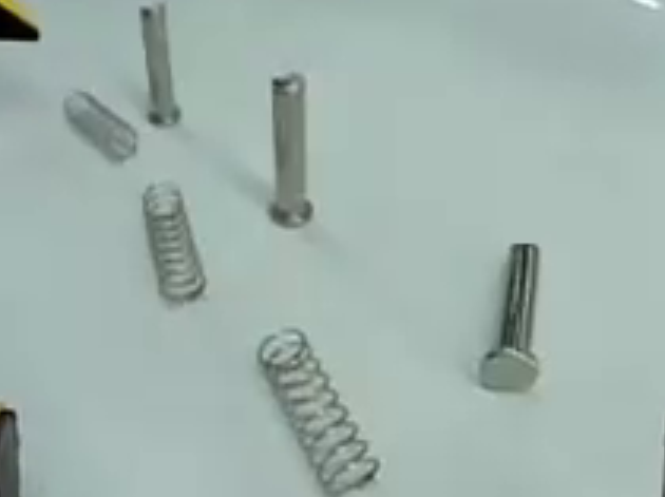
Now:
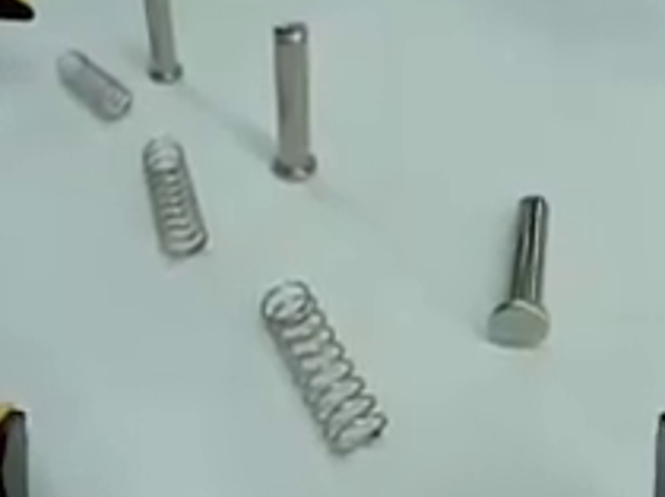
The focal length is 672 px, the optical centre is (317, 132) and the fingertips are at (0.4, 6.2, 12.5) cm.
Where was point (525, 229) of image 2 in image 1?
[516, 275]
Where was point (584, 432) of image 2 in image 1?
[577, 471]
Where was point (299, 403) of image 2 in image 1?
[294, 447]
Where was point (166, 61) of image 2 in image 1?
[165, 105]
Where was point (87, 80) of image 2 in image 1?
[93, 120]
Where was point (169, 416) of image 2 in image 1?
[167, 455]
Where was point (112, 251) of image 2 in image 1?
[112, 293]
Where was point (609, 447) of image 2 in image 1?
[602, 483]
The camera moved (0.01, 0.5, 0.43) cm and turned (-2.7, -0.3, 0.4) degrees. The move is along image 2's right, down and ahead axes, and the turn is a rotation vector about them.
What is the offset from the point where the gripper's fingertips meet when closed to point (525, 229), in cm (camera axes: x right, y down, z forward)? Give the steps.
In image 1: (516, 275)
Lens distortion: too large to triangulate
Depth: about 21.2 cm
Right of the camera: about 6.8 cm
Down from the camera: about 3.2 cm
From the fingertips = (right, down, depth) - fingertips = (6.8, 3.2, 21.2) - (0.4, 6.2, 12.5) = (6.4, -3.0, 8.7) cm
Between the fingers? no
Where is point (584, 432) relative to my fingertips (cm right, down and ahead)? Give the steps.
In image 1: (577, 471)
Lens distortion: too large to triangulate
Depth: about 15.5 cm
Right of the camera: about 7.1 cm
Down from the camera: about 7.9 cm
From the fingertips = (right, down, depth) - fingertips = (7.1, 7.9, 15.5) - (0.4, 6.2, 12.5) = (6.7, 1.7, 3.0) cm
Between the fingers? no
